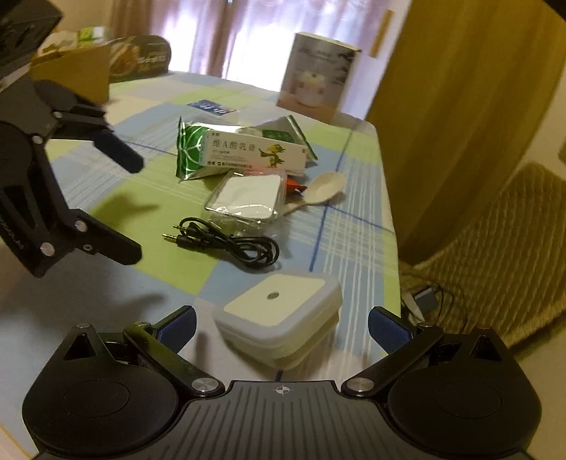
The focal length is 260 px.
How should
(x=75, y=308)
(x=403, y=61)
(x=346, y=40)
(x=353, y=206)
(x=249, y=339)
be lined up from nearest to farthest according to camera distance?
(x=249, y=339)
(x=75, y=308)
(x=353, y=206)
(x=403, y=61)
(x=346, y=40)

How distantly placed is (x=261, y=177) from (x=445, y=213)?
2.449ft

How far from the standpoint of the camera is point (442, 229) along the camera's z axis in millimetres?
783

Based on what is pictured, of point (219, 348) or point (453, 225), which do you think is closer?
point (219, 348)

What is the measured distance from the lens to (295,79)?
48.2 cm

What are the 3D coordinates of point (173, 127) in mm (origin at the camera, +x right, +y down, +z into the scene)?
(-173, -185, 363)

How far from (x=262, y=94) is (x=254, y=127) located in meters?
0.367

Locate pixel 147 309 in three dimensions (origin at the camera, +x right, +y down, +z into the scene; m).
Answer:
(-0.095, 0.046, 0.164)

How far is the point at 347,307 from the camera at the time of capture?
210 mm

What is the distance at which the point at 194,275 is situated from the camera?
19.6 cm

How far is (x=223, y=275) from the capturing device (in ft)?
0.666

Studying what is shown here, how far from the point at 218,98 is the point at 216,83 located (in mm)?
135

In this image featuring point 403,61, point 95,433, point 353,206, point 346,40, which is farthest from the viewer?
point 346,40

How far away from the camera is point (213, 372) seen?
147 millimetres

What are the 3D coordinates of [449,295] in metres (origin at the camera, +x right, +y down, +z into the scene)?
(0.458, 0.140, 0.609)

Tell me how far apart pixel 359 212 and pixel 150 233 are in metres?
0.237

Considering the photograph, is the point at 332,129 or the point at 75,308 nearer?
the point at 75,308

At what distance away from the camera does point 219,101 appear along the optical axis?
490mm

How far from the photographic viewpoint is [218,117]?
0.358 meters

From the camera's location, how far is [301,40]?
420 mm

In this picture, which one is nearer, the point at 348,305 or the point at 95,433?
the point at 95,433

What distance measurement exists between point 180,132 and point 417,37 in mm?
611

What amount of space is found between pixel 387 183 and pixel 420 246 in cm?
28.2
